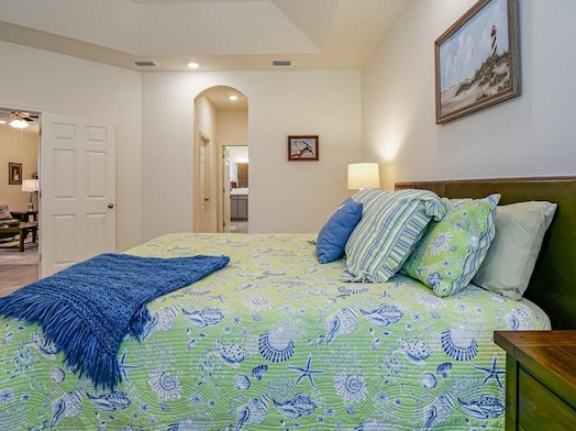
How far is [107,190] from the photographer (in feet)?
13.6

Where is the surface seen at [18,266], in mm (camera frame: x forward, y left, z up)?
(4809, 4069, -762)

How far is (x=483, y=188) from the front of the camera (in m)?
1.69

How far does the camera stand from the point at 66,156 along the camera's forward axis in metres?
3.89

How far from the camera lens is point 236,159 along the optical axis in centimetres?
1174

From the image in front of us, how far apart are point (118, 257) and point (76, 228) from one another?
284 cm

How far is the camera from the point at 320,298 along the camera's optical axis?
121 centimetres

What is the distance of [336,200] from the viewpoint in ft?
14.6

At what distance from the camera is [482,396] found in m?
1.12

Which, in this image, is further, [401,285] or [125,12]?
[125,12]

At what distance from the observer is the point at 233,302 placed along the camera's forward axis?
3.84ft

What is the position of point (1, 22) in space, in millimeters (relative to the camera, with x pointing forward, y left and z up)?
(3035, 2830, 1907)

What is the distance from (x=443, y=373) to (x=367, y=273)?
1.48ft

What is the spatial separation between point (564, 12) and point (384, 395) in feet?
5.32

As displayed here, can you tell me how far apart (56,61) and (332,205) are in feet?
12.7

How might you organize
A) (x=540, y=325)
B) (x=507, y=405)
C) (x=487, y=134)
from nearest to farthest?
1. (x=507, y=405)
2. (x=540, y=325)
3. (x=487, y=134)

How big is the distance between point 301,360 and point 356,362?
182 millimetres

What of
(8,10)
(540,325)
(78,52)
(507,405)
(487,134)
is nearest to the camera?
(507,405)

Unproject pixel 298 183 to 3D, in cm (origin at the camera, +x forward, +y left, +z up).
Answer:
(443, -14, 45)

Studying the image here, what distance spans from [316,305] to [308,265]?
59 cm

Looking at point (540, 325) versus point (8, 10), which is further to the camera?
point (8, 10)

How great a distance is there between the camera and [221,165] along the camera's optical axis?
6.71 metres

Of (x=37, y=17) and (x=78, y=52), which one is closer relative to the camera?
(x=37, y=17)
